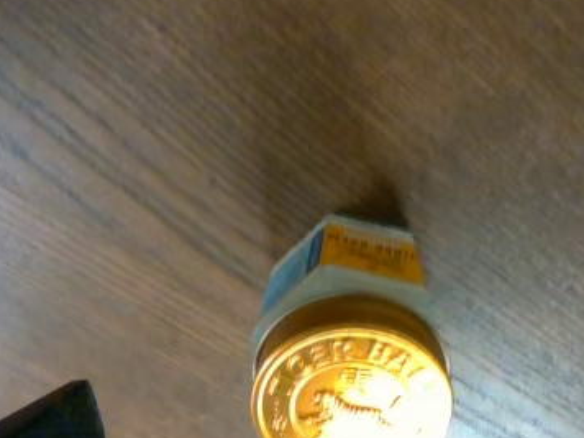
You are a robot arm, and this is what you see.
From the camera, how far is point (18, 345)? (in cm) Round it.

17 cm

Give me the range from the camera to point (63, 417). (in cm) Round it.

9 cm

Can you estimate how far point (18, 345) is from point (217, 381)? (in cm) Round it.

6 cm

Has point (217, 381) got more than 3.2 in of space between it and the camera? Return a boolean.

True

